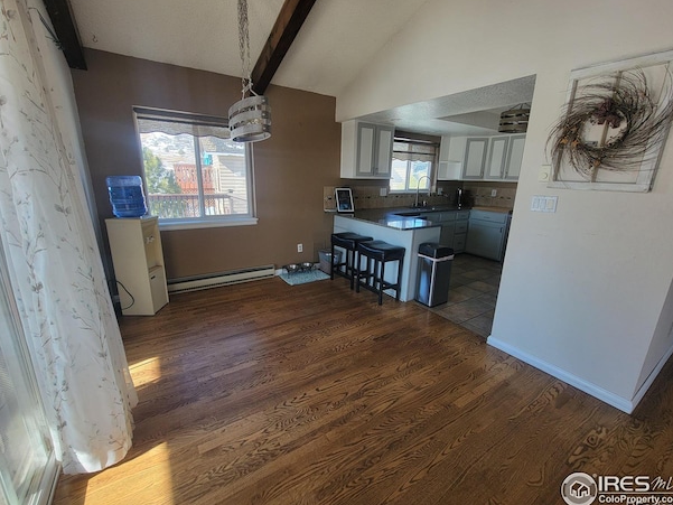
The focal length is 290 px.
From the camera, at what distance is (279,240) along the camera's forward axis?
4.08 m

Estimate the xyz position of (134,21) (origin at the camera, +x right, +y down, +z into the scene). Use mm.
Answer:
(-1705, -1958, 2488)

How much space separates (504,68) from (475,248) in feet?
11.5

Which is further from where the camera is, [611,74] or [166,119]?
[166,119]

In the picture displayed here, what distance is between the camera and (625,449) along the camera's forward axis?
1601 millimetres

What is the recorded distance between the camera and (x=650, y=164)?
62.2 inches

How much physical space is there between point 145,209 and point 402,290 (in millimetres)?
2840

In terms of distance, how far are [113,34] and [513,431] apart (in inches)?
168

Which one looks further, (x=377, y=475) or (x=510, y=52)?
(x=510, y=52)

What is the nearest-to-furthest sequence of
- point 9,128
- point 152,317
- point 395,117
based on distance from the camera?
1. point 9,128
2. point 152,317
3. point 395,117

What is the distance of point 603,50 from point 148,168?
12.7 ft

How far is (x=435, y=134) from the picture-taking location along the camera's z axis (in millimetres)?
5148

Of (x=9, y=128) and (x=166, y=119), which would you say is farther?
(x=166, y=119)

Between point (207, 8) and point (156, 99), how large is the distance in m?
1.05

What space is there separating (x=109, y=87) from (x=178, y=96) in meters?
0.58

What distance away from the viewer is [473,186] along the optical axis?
5.71 m

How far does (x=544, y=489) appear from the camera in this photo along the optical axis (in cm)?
139

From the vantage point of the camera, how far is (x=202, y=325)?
9.20 feet

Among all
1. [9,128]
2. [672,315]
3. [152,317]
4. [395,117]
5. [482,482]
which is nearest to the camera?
[9,128]

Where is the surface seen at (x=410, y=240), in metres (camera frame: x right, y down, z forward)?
(0.81, -0.14, 3.22)

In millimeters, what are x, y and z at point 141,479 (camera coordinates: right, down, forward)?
(-918, 1071, 1425)

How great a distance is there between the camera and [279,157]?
3.79 m

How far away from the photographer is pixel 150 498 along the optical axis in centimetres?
134
